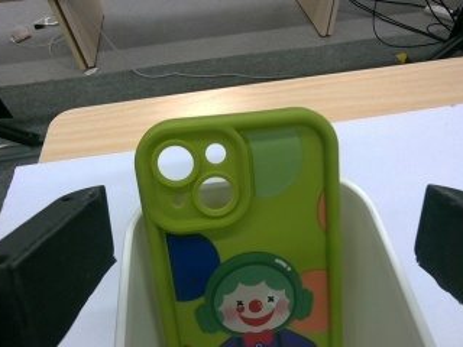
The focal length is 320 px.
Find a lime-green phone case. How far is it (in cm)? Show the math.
Position in the image: (239, 201)
Endpoints: (146, 231), (339, 227)
Apparent size = √((339 − 146)² + (231 − 227)²) = 193 px
Real size ≈ 7.6 cm
Distance = focal length × real size / apparent size = 320 × 7.6 / 193 = 12.6 cm
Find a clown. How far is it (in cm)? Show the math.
Position in the image: (256, 297)
Endpoints: (206, 300), (311, 300)
Apparent size = 311 − 206 = 105 px
Real size ≈ 4.5 cm
Distance = focal length × real size / apparent size = 320 × 4.5 / 105 = 13.7 cm
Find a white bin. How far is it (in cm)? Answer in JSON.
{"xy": [384, 323], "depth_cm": 11.7}
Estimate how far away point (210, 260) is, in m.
0.127
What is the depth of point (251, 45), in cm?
162.3
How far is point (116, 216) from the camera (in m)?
0.238
